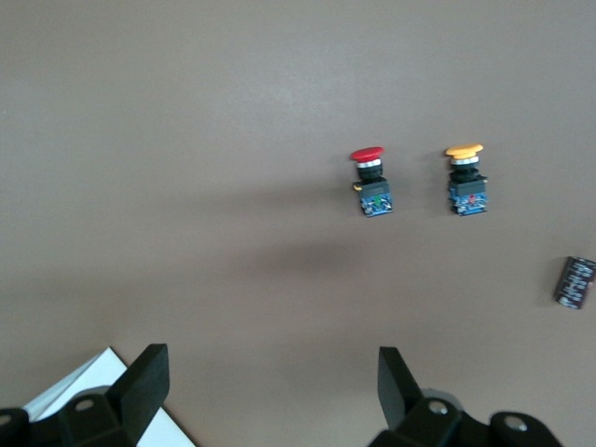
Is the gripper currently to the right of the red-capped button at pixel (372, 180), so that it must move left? No.
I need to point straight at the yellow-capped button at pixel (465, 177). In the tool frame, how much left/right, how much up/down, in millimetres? Right: 205 millimetres; up: 85 millimetres.
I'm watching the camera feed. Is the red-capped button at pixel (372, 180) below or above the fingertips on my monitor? Above.
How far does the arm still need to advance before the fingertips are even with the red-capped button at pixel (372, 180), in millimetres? About 271 millimetres.
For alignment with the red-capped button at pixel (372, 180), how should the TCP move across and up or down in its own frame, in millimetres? Right: 98 millimetres; up: 82 millimetres.
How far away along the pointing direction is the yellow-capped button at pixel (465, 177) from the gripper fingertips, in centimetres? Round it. About 26 centimetres.
